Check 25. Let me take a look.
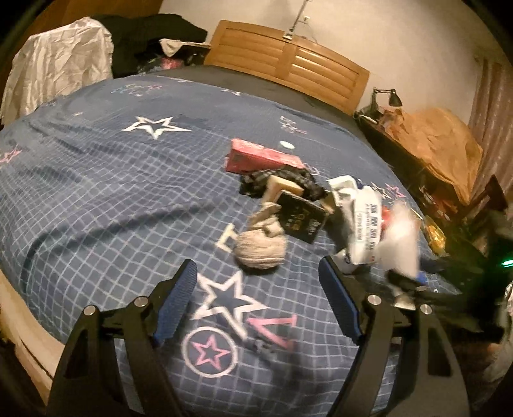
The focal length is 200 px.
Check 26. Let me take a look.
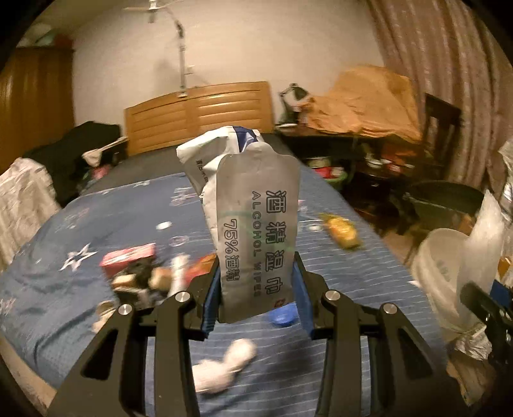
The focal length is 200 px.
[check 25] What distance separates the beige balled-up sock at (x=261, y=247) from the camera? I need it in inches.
6.8 inches

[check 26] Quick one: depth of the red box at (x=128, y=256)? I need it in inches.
13.2 inches

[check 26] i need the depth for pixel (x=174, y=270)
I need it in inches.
12.0 inches

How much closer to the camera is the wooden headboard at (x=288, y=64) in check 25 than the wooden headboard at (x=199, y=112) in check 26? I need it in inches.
9.3 inches

